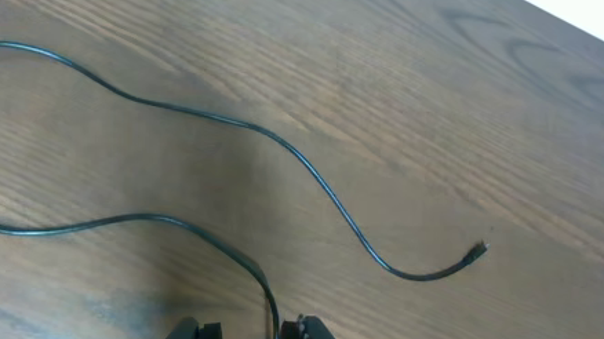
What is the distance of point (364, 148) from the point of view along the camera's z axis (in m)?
0.466

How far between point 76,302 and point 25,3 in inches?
10.86

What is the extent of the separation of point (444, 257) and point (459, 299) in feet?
0.137

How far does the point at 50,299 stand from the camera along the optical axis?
0.307 meters

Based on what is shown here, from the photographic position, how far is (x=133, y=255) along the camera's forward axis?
1.118 feet

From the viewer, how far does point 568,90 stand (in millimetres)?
623

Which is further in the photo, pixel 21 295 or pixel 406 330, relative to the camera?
pixel 406 330

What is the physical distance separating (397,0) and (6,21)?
43.4cm

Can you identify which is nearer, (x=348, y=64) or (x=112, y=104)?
(x=112, y=104)

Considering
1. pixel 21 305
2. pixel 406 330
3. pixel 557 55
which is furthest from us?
pixel 557 55

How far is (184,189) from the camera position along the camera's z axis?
0.377 meters

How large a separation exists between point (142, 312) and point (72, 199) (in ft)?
0.348

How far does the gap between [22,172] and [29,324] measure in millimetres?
117

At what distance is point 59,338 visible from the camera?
0.300m

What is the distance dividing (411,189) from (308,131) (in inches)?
4.75

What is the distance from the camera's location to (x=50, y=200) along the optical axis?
332 millimetres

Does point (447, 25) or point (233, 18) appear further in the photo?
point (447, 25)

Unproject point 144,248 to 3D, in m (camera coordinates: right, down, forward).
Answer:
(-0.127, 0.064, 0.346)

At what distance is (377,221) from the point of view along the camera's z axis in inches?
17.24

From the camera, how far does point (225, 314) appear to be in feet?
1.151

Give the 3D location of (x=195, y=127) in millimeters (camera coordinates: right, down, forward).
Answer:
(-98, -38, 403)

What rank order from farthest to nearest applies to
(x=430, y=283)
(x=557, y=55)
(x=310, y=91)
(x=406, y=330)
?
(x=557, y=55) → (x=310, y=91) → (x=430, y=283) → (x=406, y=330)

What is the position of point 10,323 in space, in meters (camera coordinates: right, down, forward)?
(-0.207, 0.109, 0.292)
